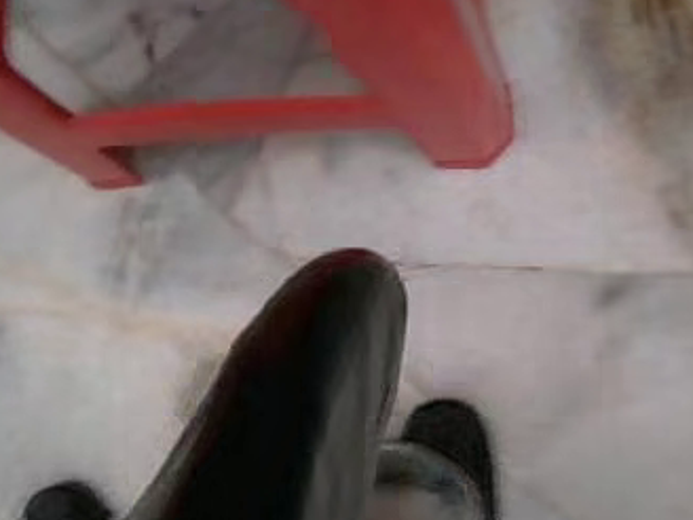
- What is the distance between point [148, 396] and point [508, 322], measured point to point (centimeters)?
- Roughly 28.2 cm.
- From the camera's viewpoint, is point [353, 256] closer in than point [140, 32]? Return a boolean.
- True
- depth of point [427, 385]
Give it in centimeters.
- Roughly 63.2 cm.
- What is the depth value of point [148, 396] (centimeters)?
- Roughly 68.6 cm.
